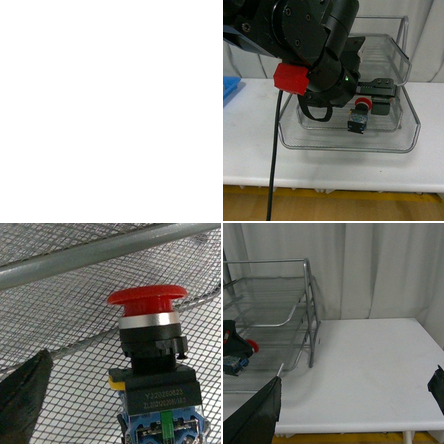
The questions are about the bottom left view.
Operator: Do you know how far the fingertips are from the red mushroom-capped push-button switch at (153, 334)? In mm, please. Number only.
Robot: 13
